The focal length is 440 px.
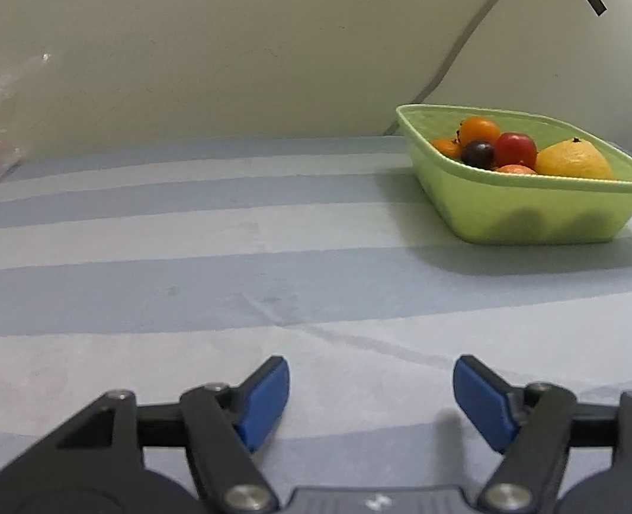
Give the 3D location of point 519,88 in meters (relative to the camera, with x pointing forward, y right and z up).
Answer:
(0.473, 0.243, 0.210)

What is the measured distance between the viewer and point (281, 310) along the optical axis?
21.2 centimetres

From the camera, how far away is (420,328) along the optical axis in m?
0.20

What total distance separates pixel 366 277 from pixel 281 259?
50 millimetres

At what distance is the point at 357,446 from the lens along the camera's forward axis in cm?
14.8

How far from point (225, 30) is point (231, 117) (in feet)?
0.31

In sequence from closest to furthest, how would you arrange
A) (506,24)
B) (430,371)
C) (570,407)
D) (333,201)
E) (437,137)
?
1. (570,407)
2. (430,371)
3. (333,201)
4. (437,137)
5. (506,24)

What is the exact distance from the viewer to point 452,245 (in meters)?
0.26

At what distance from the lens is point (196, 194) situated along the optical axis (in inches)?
12.87

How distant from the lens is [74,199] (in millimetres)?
328

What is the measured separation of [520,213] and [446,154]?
0.329 feet

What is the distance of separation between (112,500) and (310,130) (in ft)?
1.49

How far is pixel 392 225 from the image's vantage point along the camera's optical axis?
28.2cm

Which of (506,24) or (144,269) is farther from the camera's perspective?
(506,24)

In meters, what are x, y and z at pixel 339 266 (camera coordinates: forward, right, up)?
(0.243, 0.013, -0.005)

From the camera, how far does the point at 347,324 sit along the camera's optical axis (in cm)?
20.3

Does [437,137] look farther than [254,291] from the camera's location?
Yes
